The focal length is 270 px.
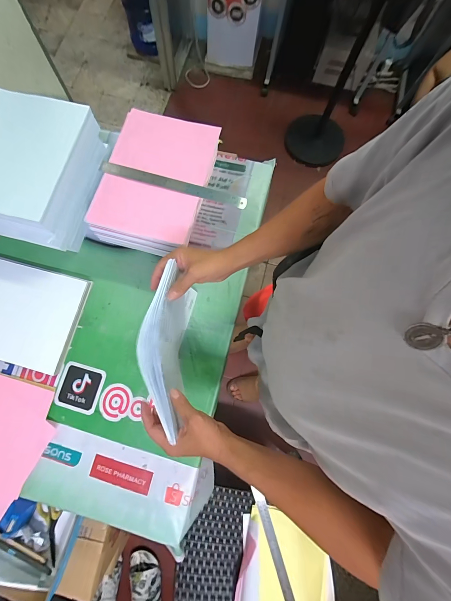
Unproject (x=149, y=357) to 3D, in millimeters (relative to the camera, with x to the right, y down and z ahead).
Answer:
(-114, 83, 398)

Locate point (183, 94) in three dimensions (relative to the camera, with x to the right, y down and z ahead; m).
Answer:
(-0.265, -1.265, 1.634)

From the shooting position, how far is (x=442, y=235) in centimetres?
17.3

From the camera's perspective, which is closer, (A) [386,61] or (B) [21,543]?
(B) [21,543]

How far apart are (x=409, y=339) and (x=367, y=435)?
91mm

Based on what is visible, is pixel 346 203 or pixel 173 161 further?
pixel 173 161

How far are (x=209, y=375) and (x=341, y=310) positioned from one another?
0.406 metres

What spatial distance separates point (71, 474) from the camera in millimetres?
550

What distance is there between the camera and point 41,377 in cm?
58.5

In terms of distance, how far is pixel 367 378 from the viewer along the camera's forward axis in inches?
8.90

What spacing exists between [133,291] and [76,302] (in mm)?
132

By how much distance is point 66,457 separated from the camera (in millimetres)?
560

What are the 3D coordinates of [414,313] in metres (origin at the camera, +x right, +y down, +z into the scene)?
(0.121, 0.008, 0.186)

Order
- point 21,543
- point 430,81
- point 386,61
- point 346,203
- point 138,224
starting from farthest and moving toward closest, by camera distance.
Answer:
point 386,61 → point 430,81 → point 21,543 → point 138,224 → point 346,203

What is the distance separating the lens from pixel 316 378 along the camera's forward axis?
282 mm

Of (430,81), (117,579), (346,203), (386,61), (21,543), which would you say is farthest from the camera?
(386,61)

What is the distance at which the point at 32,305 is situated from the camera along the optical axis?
60.0cm

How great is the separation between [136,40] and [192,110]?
1.483ft

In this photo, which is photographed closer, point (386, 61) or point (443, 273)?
point (443, 273)

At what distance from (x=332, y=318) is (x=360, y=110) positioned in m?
1.845

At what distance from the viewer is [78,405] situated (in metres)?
0.580

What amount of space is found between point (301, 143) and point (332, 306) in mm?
1584

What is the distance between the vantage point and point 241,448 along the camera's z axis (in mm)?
399
